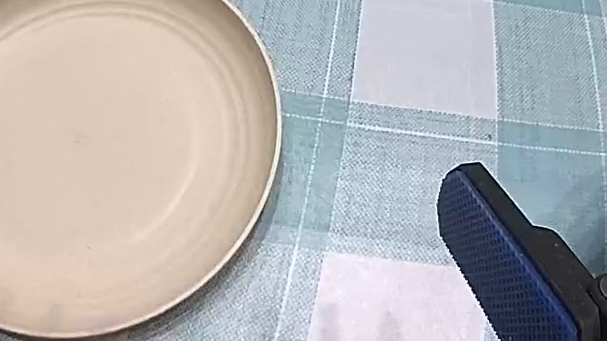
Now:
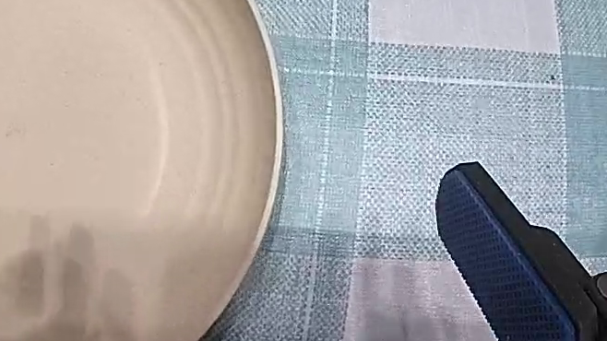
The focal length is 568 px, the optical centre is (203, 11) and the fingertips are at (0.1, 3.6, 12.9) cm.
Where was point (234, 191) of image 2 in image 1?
[240, 194]
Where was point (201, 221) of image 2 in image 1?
[212, 213]
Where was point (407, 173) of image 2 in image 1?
[370, 194]
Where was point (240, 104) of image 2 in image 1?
[252, 134]
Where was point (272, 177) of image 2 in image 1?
[266, 187]
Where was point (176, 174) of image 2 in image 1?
[200, 178]
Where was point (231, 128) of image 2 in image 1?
[244, 150]
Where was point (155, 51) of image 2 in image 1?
[195, 92]
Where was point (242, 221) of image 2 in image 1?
[244, 208]
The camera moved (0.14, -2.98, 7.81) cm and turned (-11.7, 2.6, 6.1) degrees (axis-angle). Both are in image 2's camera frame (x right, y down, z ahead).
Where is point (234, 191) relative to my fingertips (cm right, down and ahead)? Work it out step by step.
In image 1: (240, 194)
Lens distortion: small
Without the rotation = (240, 194) rotated by (11.7, -2.6, -6.1) degrees = (225, 69)
Shift in y = 69 - 191 = -122 px
Pixels from centre = 69 - 11 = 58 px
Depth = (focal length × move down - pixels from centre × move ahead) / shift = (568 × (-2.98) - 58 × 7.81) / (-122) = (-1692.64 - 452.98) / (-122) = -2145.62 / (-122) = 17.6 cm
Right of the camera ≈ 1.0 cm
Down from the camera ≈ 5.7 cm
Offset = (right, down, depth) - fingertips = (1.0, 5.7, 17.6) - (0.1, 3.6, 12.9) = (0.9, 2.1, 4.7) cm
Between the fingers? no
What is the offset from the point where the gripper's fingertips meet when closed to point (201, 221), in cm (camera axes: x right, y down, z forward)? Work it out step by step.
In image 1: (212, 213)
Lens distortion: small
Without the rotation = (212, 213) rotated by (11.7, -2.6, -6.1) degrees = (201, 89)
Shift in y = 89 - 221 = -132 px
Pixels from centre = 89 - 11 = 78 px
Depth = (focal length × move down - pixels from centre × move ahead) / shift = (568 × (-2.98) - 78 × 7.81) / (-132) = (-1692.64 - 609.18) / (-132) = -2301.82 / (-132) = 17.4 cm
Right of the camera ≈ -0.1 cm
Down from the camera ≈ 6.8 cm
Offset = (right, down, depth) - fingertips = (-0.1, 6.8, 17.4) - (0.1, 3.6, 12.9) = (-0.2, 3.2, 4.5) cm
Between the fingers? no
